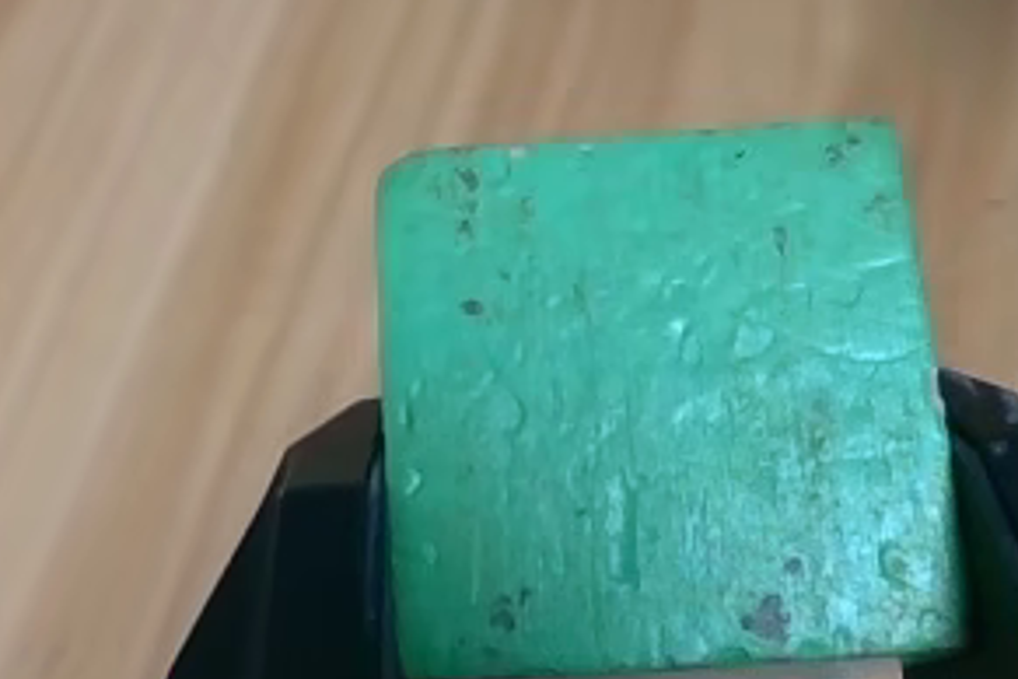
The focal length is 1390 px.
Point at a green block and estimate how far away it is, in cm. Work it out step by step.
Location: (666, 400)
Opposite edges: (384, 448), (942, 408)
Size in the image = √((942 - 384)² + (448 - 408)²) = 559 px
Physical size ≈ 4.1 cm
Distance from the camera = focal length · physical size / size in the image = 1390 · 4.1 / 559 = 10.2 cm
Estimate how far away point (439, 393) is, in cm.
10.3
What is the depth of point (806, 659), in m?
0.097
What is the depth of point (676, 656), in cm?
9.7
